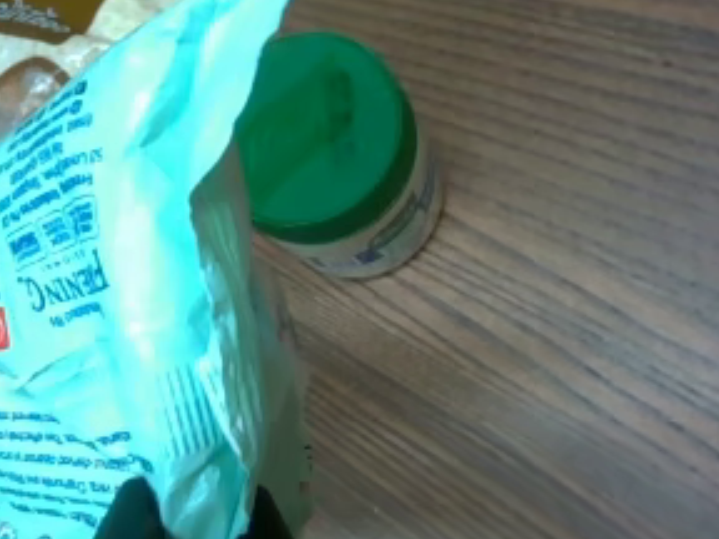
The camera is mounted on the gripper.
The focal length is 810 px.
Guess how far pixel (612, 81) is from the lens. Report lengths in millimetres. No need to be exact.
321
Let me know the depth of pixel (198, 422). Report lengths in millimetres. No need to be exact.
82
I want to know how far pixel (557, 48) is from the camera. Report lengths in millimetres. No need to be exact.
328
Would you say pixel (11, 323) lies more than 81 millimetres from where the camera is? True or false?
True
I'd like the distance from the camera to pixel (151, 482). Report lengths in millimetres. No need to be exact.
82
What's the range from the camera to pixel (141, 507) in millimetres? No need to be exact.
83
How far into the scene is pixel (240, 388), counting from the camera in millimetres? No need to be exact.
84
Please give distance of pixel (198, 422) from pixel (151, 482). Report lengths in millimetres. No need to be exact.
8
